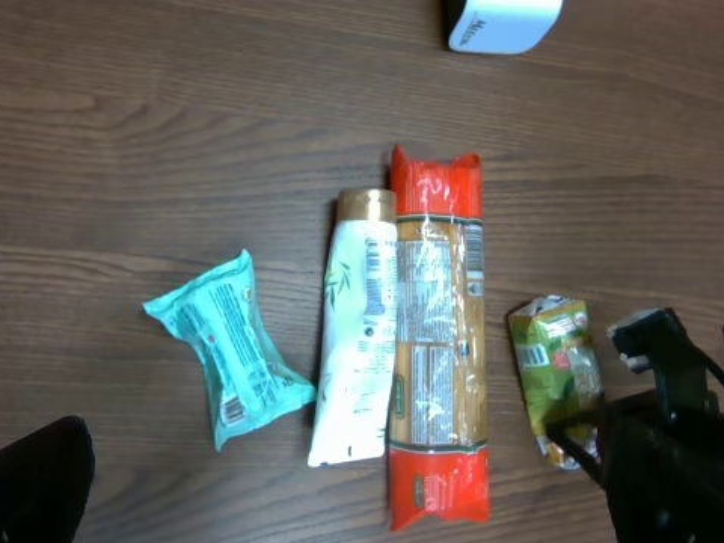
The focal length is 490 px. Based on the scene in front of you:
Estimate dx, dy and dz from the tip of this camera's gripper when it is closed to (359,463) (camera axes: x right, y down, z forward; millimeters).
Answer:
(3, 123, 303)

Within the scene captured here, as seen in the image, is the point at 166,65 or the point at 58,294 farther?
the point at 166,65

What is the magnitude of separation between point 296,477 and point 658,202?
437 millimetres

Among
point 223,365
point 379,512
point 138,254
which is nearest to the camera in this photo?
point 223,365

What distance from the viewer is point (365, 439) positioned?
0.383 meters

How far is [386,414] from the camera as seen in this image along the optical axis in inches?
15.61

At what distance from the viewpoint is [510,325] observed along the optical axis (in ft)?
1.444

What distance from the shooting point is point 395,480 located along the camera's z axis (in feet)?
1.261

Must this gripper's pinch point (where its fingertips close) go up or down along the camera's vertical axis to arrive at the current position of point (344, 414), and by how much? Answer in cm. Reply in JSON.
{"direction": "down", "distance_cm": 7.2}

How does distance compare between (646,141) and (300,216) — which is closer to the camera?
(300,216)

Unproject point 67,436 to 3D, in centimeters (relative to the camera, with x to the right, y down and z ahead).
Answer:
(-5.2, 2.9, 8.4)

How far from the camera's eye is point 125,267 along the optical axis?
0.367 metres

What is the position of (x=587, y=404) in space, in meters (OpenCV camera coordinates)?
(0.185, 0.110, 0.408)

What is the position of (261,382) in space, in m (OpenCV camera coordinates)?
(-0.074, 0.081, 0.355)

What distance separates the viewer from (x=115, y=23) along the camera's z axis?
1.259 feet

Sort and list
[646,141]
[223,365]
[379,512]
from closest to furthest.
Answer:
1. [223,365]
2. [379,512]
3. [646,141]

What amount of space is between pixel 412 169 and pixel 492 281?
0.129m

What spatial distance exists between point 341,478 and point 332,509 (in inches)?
0.95

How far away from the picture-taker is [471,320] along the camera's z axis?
395mm

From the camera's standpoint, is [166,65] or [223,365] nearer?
[223,365]

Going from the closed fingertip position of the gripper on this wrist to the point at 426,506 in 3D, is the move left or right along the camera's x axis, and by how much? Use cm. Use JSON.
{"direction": "right", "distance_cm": 5.3}

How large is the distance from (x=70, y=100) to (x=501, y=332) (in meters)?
0.405

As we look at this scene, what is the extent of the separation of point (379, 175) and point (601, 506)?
36.2cm

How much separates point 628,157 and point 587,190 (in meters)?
0.063

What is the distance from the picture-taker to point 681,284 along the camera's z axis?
1.643 feet

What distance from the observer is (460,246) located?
1.307 ft

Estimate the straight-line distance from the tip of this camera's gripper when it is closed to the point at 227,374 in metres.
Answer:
0.272
